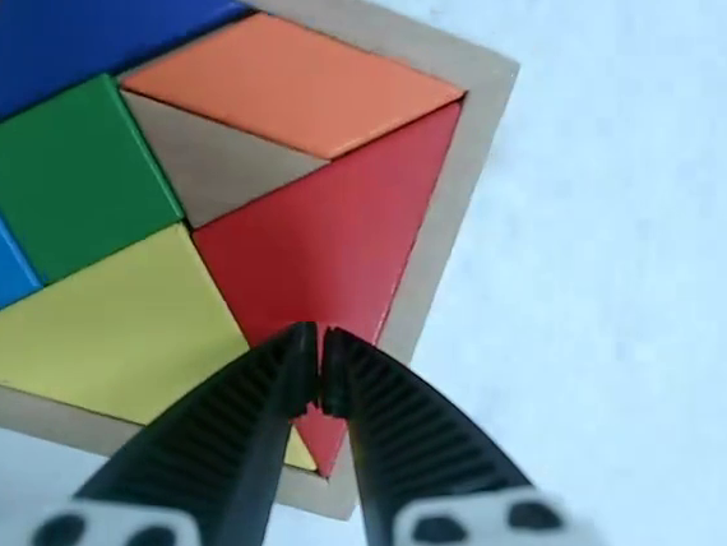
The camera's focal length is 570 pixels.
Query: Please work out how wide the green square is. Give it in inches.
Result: 1.4 inches
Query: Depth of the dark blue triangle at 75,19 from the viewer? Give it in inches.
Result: 4.8 inches
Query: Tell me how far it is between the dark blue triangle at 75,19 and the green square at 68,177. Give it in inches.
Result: 1.3 inches
